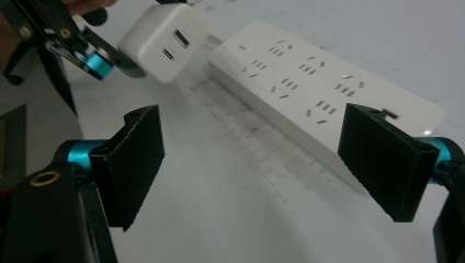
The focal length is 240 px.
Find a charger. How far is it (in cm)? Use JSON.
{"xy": [167, 35], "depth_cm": 14.4}
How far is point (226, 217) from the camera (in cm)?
19.8
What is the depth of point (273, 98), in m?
0.218
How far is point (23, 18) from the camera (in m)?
0.146
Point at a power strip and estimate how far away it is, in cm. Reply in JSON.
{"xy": [297, 84], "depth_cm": 22.0}
